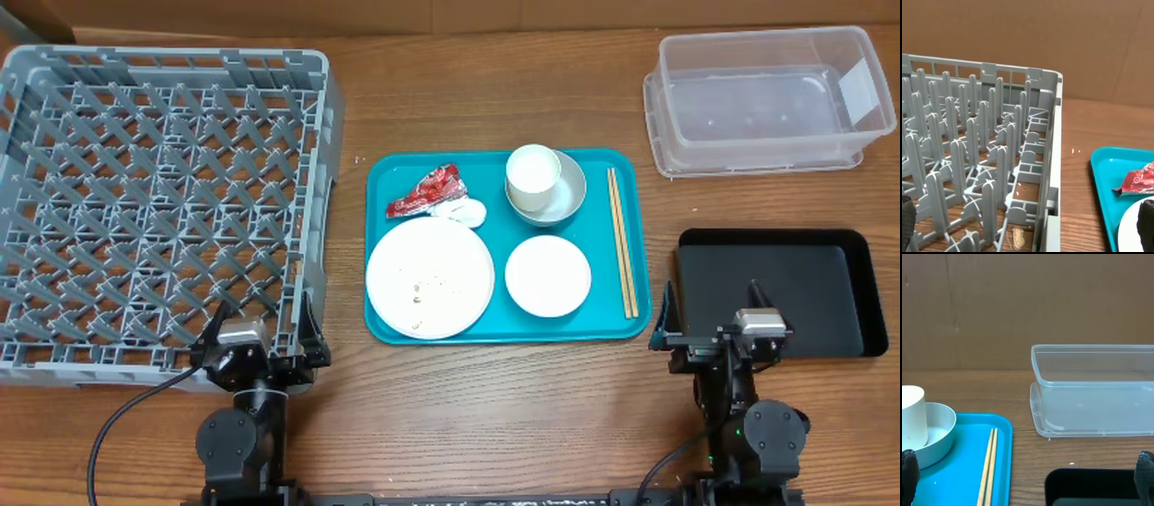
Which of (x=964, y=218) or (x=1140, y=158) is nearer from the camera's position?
(x=964, y=218)

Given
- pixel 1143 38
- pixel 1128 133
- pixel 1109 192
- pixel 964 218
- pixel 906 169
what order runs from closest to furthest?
pixel 964 218, pixel 906 169, pixel 1109 192, pixel 1128 133, pixel 1143 38

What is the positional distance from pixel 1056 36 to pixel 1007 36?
114 mm

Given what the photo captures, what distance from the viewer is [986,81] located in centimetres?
41.9

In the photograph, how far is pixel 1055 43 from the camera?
0.548 m

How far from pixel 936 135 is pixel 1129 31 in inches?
18.50

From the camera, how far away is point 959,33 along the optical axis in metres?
0.551

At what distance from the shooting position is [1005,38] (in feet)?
1.804

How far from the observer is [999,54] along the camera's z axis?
1.873 ft

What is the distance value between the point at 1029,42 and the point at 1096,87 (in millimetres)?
205

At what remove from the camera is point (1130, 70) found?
0.567 metres

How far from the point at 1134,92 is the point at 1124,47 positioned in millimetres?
123

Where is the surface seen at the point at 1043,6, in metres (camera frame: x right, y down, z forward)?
(0.034, -0.260, 0.508)

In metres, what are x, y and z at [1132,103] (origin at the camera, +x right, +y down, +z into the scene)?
(0.275, -0.059, 0.612)

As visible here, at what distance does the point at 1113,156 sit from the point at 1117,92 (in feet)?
0.858

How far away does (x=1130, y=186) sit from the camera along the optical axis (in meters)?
0.323

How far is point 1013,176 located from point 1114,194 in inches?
5.67

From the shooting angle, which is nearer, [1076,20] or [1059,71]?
[1076,20]

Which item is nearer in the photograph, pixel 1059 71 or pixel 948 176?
pixel 948 176

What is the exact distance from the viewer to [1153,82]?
581mm

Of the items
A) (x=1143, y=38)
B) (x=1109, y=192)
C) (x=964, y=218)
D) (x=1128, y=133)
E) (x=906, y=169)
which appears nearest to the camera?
(x=964, y=218)

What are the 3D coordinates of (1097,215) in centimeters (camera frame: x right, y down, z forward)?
(8.8, 11.4, 29.5)

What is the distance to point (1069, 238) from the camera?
0.868ft
